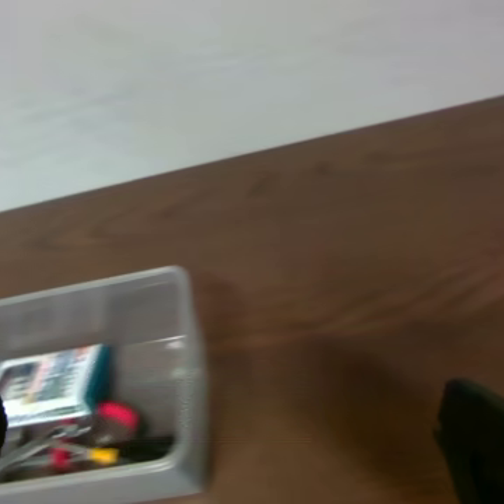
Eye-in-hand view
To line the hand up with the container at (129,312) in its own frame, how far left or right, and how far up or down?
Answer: Left by 92 mm; down by 181 mm.
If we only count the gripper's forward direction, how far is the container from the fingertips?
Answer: About 325 mm.
